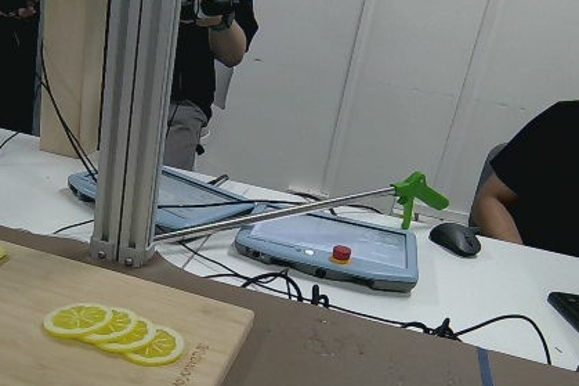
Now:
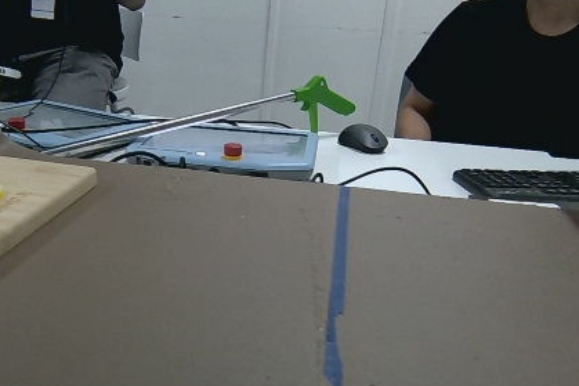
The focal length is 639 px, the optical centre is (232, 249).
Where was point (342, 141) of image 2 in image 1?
[434, 238]
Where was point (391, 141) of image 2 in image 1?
[482, 243]
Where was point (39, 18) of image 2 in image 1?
hidden
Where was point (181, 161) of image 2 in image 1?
[291, 259]
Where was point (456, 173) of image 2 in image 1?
[552, 296]
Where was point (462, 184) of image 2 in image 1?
[561, 312]
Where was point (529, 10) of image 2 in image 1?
out of view
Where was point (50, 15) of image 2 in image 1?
hidden
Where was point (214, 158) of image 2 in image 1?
[323, 259]
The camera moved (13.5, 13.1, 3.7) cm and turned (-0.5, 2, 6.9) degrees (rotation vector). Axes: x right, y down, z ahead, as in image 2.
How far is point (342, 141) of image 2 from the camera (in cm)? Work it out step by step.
Same point in image 1: (434, 238)
Lens distortion: small
Without the rotation = (434, 238) rotated by (0.5, -2, -6.9) degrees = (407, 210)
Disparity in y = 210 - 141 = 69 px
Pixels from centre = 210 - 249 = -39 px
Depth = (focal length * move down - pixels from centre * move ahead) / disparity = (639 * 13.1 - (-39) * 3.7) / 69 = (8370.9 - (-144.3)) / 69 = 8515.2 / 69 = 123.4 cm
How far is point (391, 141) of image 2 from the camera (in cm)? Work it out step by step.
Same point in image 1: (482, 243)
Lens distortion: small
Without the rotation = (482, 243) rotated by (0.5, -2, -6.9) degrees = (454, 209)
Disparity in y = 209 - 141 = 68 px
Pixels from centre = 209 - 249 = -40 px
Depth = (focal length * move down - pixels from centre * move ahead) / disparity = (639 * 13.1 - (-40) * 3.7) / 68 = (8370.9 - (-148)) / 68 = 8518.9 / 68 = 125.3 cm
